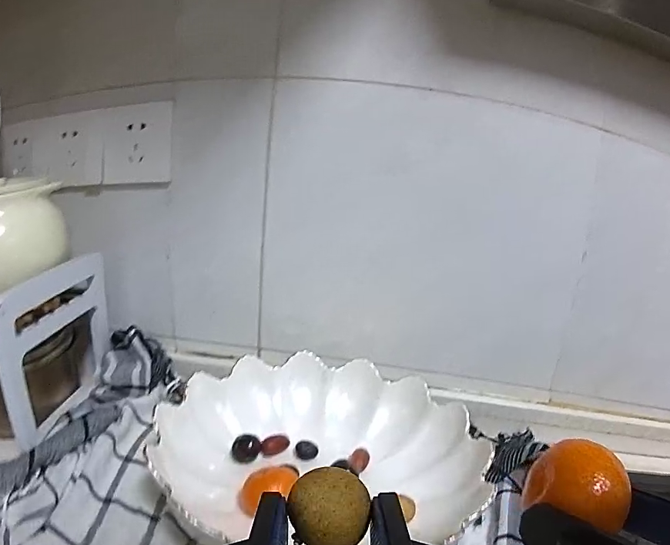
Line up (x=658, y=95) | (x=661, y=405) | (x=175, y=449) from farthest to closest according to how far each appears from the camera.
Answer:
1. (x=661, y=405)
2. (x=658, y=95)
3. (x=175, y=449)

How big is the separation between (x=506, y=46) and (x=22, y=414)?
1.897 ft

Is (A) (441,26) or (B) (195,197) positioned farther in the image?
(B) (195,197)

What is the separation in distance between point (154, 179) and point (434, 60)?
314 millimetres

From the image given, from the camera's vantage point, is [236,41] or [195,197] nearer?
[236,41]

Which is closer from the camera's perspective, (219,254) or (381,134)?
(381,134)

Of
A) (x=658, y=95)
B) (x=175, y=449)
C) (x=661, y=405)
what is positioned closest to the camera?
(x=175, y=449)

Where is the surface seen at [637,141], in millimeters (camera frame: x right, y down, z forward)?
(314, -158, 418)

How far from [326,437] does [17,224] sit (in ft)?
1.24

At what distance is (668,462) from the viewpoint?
18.19 inches

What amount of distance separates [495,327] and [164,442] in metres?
0.35

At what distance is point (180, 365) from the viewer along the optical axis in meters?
0.53

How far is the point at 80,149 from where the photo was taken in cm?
48.8

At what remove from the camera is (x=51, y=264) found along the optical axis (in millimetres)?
431

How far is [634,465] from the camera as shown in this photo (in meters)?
0.46

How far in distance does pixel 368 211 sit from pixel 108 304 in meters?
0.33

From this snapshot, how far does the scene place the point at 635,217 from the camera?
17.20 inches

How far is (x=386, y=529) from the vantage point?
3.60 inches

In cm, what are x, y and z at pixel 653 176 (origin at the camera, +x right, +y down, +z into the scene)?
(33.7, -12.4, 42.3)

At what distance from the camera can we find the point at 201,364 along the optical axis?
526mm

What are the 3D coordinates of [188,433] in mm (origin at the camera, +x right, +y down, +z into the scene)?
(-129, 136, 381)

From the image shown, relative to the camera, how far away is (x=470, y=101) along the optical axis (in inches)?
17.21

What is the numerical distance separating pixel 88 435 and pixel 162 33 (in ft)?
1.41
